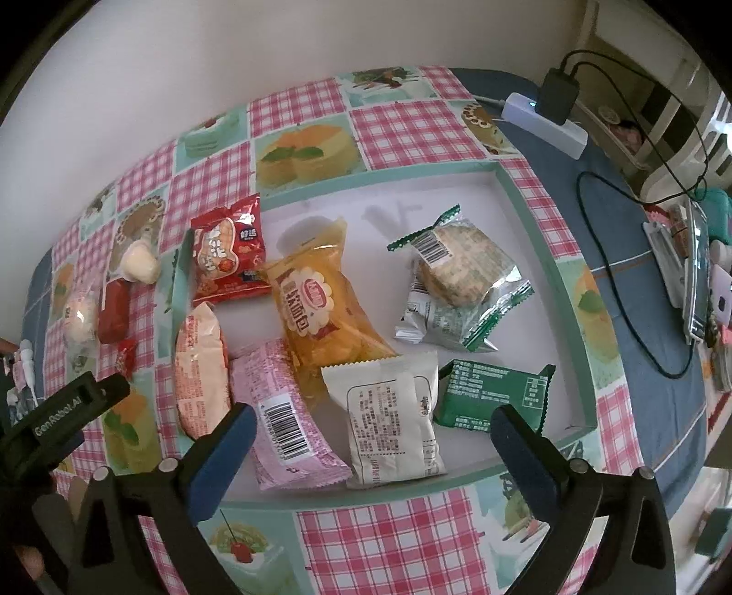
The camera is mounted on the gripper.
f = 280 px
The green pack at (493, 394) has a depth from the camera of 15 cm.
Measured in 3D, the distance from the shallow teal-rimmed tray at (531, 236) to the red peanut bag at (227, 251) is 24 cm.
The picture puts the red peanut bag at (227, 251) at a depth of 19 cm.
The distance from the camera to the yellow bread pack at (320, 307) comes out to 15 cm.
